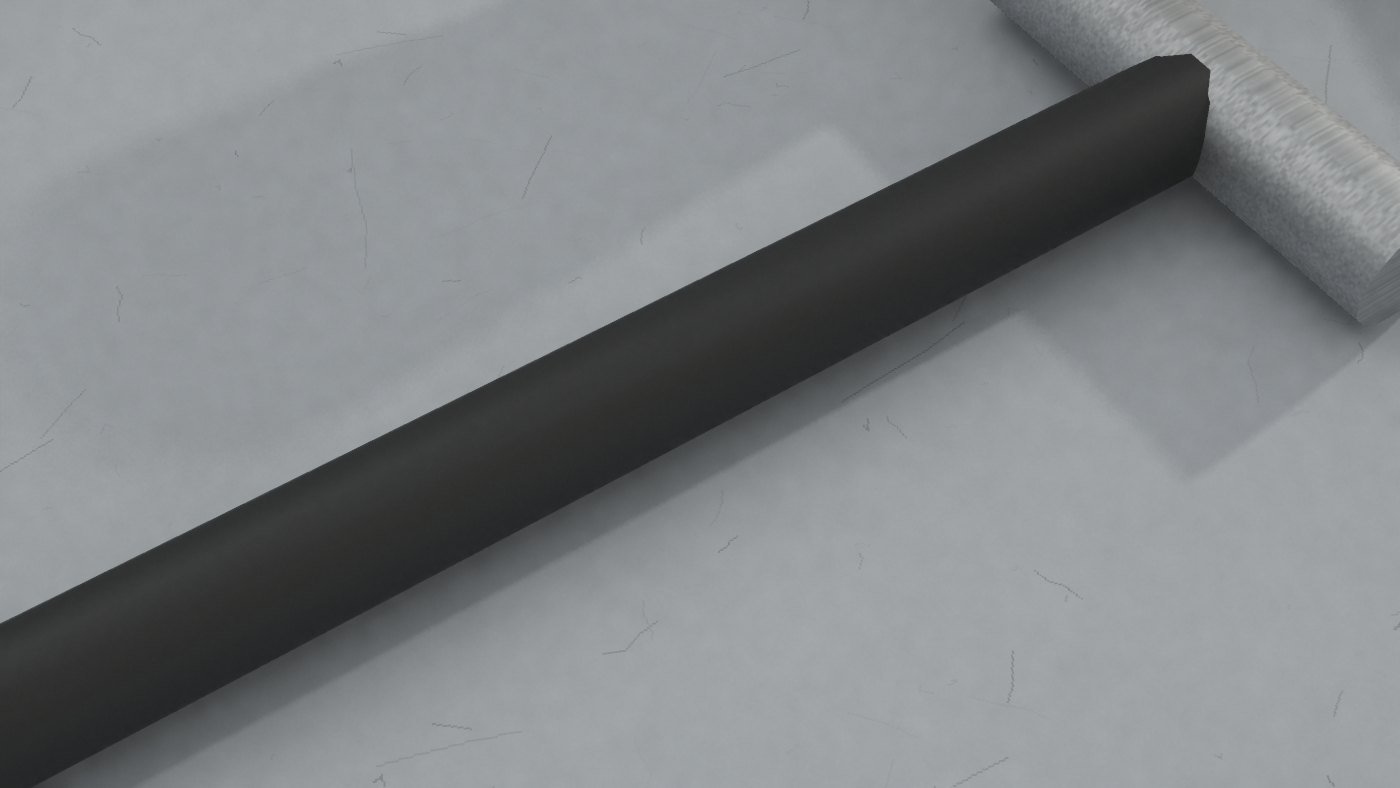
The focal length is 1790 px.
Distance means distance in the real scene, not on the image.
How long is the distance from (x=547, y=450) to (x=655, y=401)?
0.81 inches

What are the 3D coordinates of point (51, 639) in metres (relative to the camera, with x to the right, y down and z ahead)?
(-0.098, 0.037, 0.269)

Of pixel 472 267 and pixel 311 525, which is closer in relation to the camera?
pixel 311 525

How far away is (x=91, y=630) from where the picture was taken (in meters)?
0.27

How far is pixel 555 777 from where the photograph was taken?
0.928 feet

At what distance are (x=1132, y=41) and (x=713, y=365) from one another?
11.7 cm

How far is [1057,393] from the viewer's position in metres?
0.33

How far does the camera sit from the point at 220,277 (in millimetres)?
348

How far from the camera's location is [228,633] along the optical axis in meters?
0.28

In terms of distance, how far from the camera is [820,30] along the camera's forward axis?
1.283 feet

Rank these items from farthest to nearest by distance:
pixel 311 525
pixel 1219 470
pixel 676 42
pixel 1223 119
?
pixel 676 42
pixel 1223 119
pixel 1219 470
pixel 311 525

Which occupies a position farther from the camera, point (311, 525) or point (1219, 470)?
point (1219, 470)

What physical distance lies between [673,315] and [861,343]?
0.04 meters

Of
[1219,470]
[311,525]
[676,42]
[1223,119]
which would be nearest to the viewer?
[311,525]

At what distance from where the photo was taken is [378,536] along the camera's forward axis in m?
0.28

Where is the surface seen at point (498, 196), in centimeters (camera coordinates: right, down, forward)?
(-4.1, -4.0, 36.1)

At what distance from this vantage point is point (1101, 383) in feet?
1.08

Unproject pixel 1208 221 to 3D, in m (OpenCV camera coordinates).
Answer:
(0.101, -0.034, 0.356)

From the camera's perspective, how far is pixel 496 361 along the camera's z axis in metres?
0.34

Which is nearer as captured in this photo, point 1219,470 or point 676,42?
point 1219,470

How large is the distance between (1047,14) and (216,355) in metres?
0.18

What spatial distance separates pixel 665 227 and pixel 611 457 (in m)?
0.07

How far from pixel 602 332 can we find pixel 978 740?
0.304 ft
